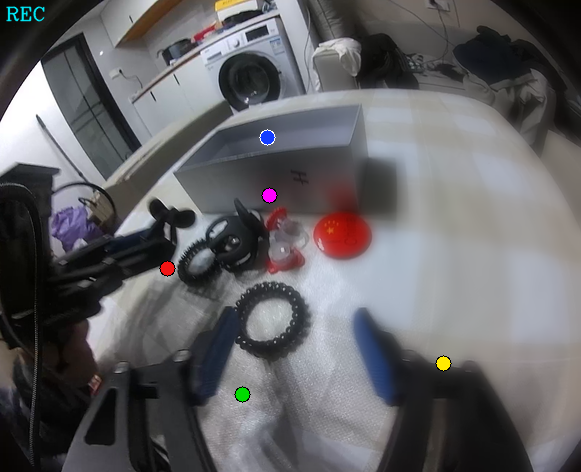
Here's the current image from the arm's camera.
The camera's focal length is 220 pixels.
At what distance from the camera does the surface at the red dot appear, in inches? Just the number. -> 8.1
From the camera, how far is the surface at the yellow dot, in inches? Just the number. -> 3.7
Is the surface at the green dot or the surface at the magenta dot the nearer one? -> surface at the green dot
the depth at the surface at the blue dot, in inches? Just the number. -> 9.5
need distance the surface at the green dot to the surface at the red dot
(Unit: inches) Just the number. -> 6.0
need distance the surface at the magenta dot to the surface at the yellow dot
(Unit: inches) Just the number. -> 7.1
